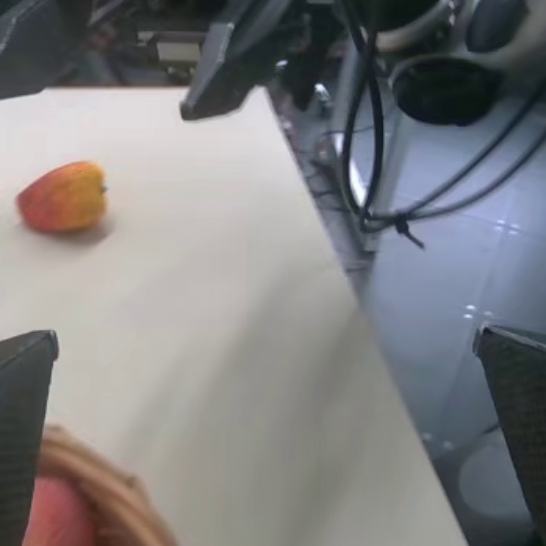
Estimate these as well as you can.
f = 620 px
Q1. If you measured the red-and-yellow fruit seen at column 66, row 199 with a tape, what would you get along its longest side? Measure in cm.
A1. 6.8 centimetres

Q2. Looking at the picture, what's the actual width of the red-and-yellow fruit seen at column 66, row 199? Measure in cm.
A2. 4.6 centimetres

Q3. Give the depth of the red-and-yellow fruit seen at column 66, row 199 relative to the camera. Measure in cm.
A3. 45.8 centimetres

